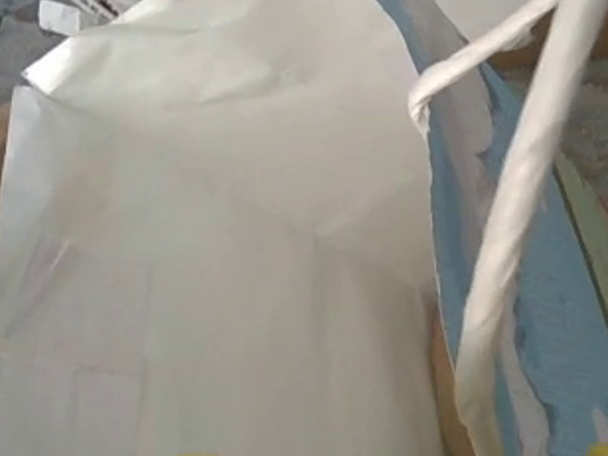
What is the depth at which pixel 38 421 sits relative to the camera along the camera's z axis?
210mm

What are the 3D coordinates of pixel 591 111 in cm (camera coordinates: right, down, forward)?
(15.9, -6.4, 40.9)

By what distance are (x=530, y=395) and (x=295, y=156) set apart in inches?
5.12

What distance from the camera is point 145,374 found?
0.241 meters

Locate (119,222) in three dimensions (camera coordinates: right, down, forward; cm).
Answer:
(-5.5, -0.2, 24.2)

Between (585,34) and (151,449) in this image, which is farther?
(151,449)

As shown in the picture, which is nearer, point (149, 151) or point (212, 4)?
point (212, 4)

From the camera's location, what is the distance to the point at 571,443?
0.174 m

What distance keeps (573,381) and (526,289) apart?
27mm

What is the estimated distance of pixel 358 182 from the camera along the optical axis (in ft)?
0.939

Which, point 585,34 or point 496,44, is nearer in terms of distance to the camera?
point 585,34

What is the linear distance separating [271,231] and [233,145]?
4.6cm

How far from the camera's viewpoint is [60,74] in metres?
0.224

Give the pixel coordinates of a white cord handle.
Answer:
[551,113]

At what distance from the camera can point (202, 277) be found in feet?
0.868

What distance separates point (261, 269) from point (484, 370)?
22.7 centimetres

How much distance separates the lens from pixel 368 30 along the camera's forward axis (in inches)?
8.37

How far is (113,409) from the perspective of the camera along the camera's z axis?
23.0cm
